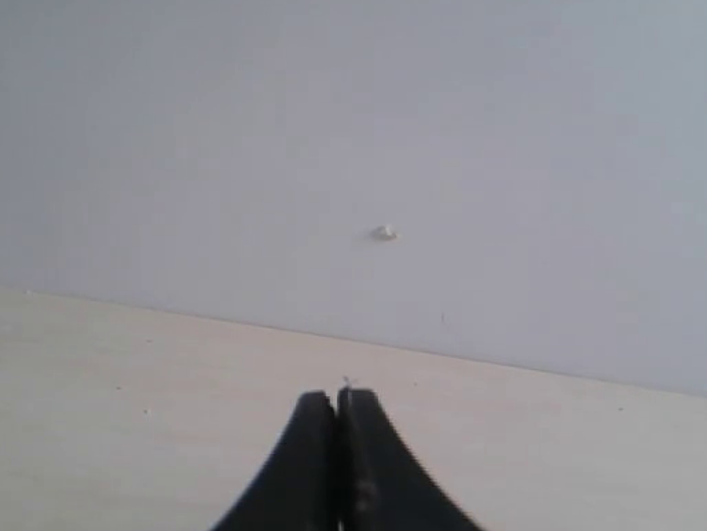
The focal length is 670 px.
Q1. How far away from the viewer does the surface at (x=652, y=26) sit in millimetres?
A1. 589

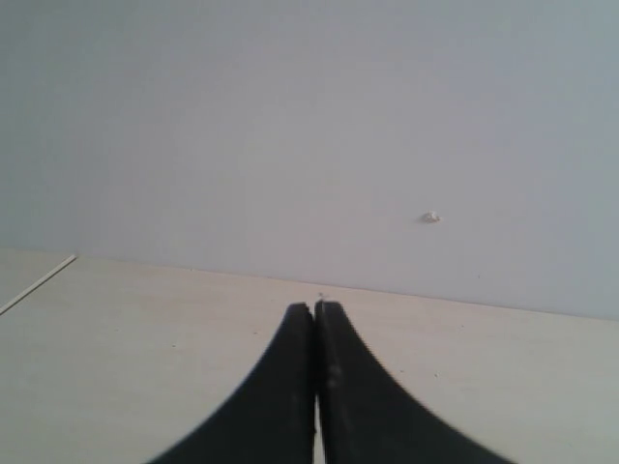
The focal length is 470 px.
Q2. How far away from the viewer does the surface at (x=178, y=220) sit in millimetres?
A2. 679

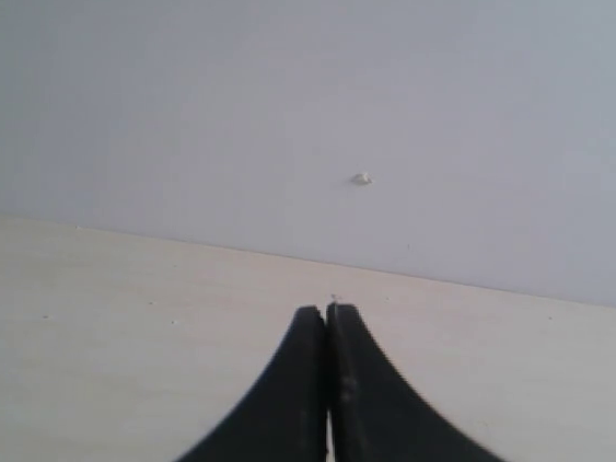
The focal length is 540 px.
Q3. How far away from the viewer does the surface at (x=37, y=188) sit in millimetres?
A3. 643

